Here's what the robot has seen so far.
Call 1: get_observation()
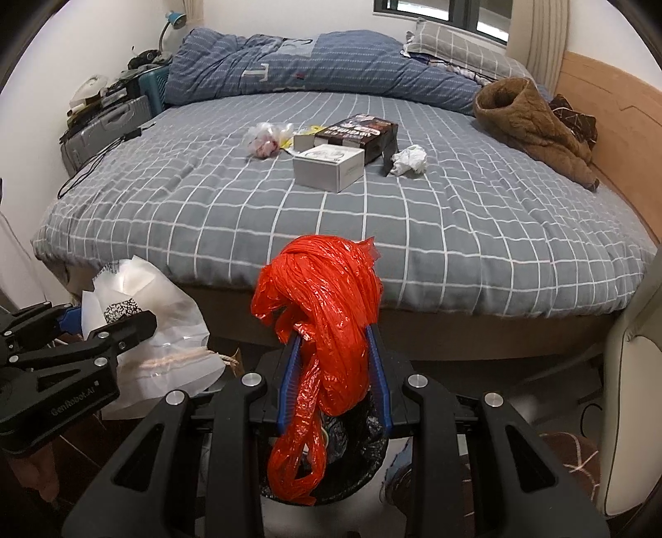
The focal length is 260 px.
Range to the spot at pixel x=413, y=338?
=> 0.373 m.
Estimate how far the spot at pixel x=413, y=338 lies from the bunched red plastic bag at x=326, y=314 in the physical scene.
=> Just about 0.305 m.
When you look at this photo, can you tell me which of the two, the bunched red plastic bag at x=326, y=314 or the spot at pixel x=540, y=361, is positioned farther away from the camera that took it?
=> Farther: the spot at pixel x=540, y=361
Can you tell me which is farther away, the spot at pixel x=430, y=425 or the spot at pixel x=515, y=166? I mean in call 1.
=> Looks like the spot at pixel x=515, y=166.
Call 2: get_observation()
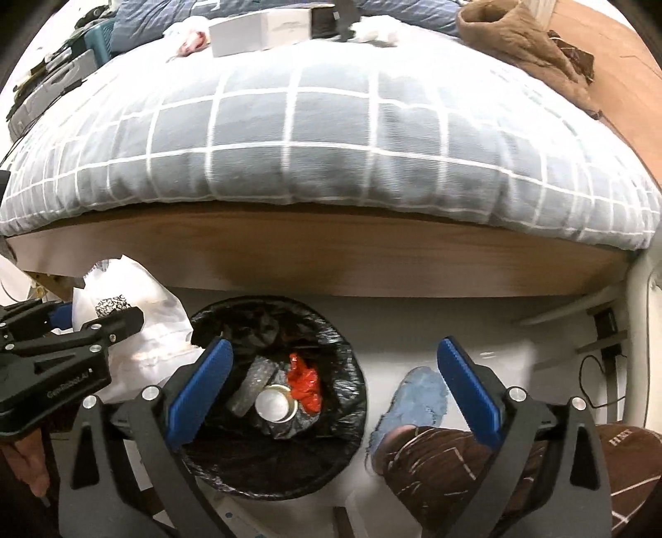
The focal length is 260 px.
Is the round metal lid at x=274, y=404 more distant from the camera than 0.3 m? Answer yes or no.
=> Yes
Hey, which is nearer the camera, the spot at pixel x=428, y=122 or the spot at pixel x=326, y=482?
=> The spot at pixel x=428, y=122 is in front.
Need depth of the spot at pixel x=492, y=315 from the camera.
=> Estimated at 0.597 m.
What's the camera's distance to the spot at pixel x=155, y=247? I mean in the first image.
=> Depth: 0.281 m.
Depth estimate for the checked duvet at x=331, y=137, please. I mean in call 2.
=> 0.132 m, roughly.
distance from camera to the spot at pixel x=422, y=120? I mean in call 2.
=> 0.133 m, roughly.
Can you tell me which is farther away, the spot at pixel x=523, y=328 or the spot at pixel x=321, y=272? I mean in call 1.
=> The spot at pixel x=523, y=328 is farther.
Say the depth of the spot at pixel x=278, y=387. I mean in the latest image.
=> Roughly 0.432 m from the viewpoint.
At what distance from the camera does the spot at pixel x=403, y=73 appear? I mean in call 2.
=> About 0.139 m from the camera.
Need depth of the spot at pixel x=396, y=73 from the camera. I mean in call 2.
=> Maybe 0.137 m.
